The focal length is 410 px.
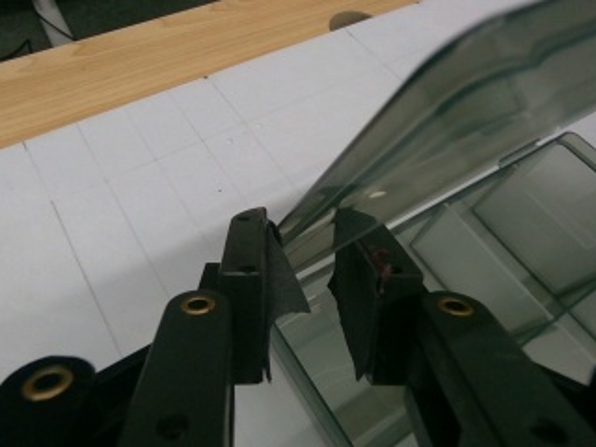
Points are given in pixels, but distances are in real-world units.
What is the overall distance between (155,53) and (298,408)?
0.268m

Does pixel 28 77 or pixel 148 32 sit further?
pixel 148 32

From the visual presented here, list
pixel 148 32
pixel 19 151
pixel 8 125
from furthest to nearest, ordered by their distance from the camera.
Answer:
pixel 148 32 → pixel 8 125 → pixel 19 151

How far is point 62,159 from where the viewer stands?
0.222 m

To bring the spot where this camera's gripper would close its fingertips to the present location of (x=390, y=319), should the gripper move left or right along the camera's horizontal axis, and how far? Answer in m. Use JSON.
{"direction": "right", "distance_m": 0.018}

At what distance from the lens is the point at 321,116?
10.51 inches

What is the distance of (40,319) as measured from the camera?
6.95 inches

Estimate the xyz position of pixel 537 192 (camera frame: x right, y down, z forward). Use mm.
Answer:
(114, -15, 203)

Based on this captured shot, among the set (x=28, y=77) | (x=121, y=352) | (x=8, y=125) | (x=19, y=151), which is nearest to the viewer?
(x=121, y=352)

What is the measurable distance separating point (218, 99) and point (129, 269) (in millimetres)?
128

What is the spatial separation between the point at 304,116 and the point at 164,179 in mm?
100

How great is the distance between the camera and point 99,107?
269 mm

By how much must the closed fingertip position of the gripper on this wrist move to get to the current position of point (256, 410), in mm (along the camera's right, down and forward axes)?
(-18, 73, 58)

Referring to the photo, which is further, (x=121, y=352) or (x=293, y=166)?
(x=293, y=166)

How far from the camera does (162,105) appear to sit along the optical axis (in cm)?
25.3

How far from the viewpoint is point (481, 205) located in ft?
0.762

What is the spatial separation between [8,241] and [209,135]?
0.408ft

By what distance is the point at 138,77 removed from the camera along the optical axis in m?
0.287

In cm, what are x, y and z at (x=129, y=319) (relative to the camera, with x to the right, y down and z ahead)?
(-7.9, 4.5, 18.3)

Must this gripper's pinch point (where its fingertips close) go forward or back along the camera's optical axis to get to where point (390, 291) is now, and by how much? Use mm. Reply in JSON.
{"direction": "back", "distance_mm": 36}

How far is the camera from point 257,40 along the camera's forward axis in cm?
32.0

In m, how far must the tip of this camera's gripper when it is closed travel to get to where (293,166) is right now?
0.135

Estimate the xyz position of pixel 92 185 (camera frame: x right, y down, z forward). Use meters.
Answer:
(-0.115, -0.021, 0.216)

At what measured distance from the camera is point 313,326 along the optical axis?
0.194 metres

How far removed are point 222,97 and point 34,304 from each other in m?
0.165

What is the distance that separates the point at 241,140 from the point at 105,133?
8.2cm

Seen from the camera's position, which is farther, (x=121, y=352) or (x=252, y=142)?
(x=252, y=142)
